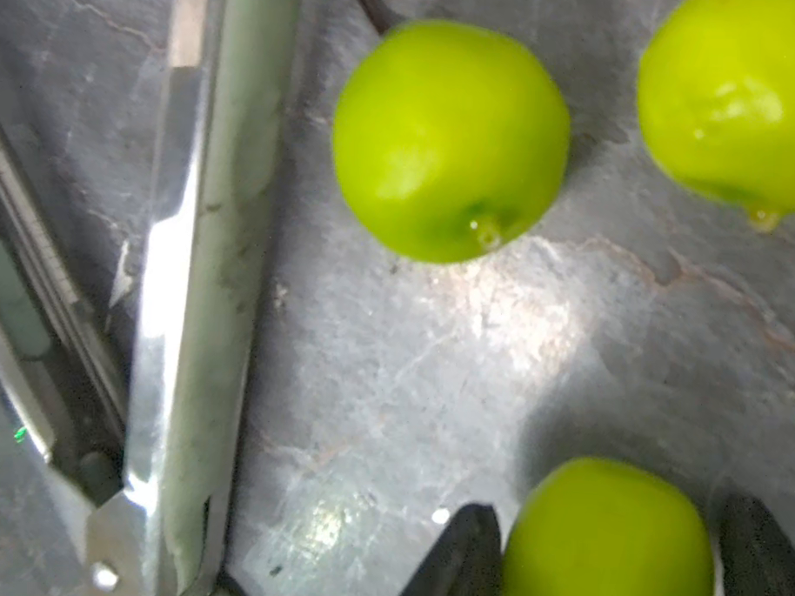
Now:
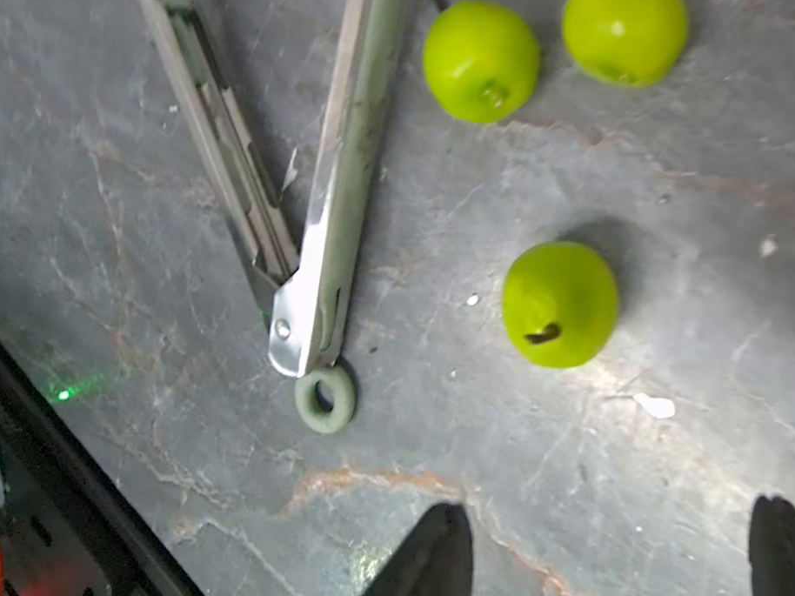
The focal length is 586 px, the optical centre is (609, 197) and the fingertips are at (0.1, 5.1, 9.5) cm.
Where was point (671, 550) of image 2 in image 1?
out of view
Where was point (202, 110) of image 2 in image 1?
out of view
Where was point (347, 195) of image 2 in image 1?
[206, 361]
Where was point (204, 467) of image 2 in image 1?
out of view
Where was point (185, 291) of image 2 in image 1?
out of view
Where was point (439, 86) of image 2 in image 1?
[372, 211]
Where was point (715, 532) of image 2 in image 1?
out of view
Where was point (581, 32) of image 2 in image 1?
[679, 113]
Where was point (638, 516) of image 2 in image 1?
out of view
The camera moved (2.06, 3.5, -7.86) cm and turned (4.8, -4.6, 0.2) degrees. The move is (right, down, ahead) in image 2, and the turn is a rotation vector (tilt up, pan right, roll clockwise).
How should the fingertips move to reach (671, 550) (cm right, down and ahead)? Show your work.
Match in image 1: out of view, so can't triangulate
Estimated depth ≈ 17.1 cm
Right of the camera ≈ 1.8 cm
Down from the camera ≈ 9.6 cm
Offset = (right, down, depth) − fingertips = (1.8, 9.6, 17.1) − (0.1, 5.1, 9.5) = (1.7, 4.5, 7.6) cm
Would the fingertips close on that exact spot? no
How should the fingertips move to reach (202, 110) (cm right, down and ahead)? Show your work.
Match in image 1: out of view, so can't triangulate
Estimated depth ≈ 19.2 cm
Right of the camera ≈ -13.4 cm
Down from the camera ≈ -2.7 cm
Offset = (right, down, depth) − fingertips = (-13.4, -2.7, 19.2) − (0.1, 5.1, 9.5) = (-13.5, -7.8, 9.7) cm
Would the fingertips close on that exact spot? no
